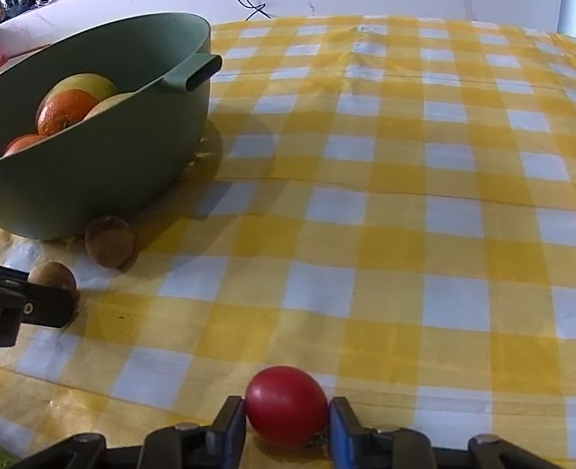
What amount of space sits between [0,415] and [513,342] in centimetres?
23.6

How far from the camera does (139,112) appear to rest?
204mm

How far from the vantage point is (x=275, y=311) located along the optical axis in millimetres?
200

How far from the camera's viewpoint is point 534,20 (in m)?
1.359

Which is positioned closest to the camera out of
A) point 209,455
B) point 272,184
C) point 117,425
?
point 209,455

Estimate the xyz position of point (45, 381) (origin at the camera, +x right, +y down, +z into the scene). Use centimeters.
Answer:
(-11.5, 6.6, 18.6)

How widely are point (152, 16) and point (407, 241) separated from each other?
24.7 centimetres

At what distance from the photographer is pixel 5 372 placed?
7.58 inches

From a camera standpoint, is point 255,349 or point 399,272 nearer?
point 255,349

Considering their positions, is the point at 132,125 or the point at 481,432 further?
the point at 132,125

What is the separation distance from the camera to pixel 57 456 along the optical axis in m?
0.075

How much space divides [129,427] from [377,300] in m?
0.119

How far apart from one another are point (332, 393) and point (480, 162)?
0.566 ft

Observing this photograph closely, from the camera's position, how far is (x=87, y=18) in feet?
5.442

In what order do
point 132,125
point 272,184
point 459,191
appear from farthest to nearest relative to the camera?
1. point 272,184
2. point 459,191
3. point 132,125

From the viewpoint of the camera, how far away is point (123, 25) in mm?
316

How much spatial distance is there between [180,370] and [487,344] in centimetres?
13.0

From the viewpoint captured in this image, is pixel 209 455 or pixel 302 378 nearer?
pixel 209 455

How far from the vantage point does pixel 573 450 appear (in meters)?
0.134

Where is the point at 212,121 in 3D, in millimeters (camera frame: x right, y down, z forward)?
(-55, -84, 329)

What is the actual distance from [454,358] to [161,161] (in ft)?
0.575

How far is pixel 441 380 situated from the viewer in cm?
16.6

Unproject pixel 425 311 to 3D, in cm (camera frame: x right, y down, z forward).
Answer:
(5.9, 3.2, 19.0)
